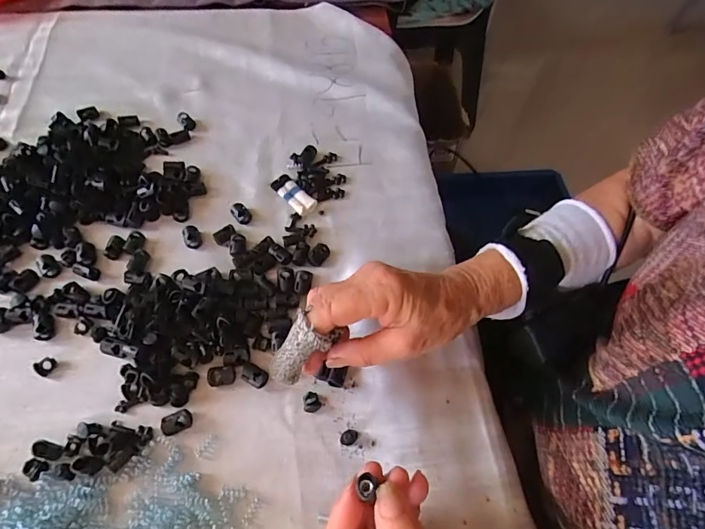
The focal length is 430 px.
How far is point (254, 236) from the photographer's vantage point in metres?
0.385

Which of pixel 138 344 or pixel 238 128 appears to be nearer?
pixel 138 344

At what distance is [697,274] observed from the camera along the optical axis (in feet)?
0.828

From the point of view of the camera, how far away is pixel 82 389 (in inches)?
12.32

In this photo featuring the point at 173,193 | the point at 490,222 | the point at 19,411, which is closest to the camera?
the point at 19,411

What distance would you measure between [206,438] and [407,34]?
0.720 meters

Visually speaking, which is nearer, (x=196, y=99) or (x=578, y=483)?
(x=578, y=483)

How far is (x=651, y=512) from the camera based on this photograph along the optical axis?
243mm

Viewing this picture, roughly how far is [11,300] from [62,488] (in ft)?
0.500

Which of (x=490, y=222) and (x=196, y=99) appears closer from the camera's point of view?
(x=196, y=99)

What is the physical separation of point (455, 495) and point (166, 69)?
0.504 metres

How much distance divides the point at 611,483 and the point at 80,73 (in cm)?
62.3

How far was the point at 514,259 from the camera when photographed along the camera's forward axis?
0.302 metres

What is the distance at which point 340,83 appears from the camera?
47.1 cm

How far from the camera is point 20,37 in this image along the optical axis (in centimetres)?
50.2

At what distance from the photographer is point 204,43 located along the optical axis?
0.505 m

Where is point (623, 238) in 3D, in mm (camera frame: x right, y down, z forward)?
(204, -20, 322)

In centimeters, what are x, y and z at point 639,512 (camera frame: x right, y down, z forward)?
(16.7, 14.5, 25.0)

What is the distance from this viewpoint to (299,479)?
0.953ft

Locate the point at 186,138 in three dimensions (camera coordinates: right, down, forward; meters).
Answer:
(-0.170, -0.129, 0.438)

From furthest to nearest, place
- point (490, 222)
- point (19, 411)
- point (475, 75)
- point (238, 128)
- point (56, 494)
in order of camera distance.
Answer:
point (475, 75) → point (490, 222) → point (238, 128) → point (19, 411) → point (56, 494)

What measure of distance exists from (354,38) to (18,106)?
0.368 meters

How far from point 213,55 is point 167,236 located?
0.807 feet
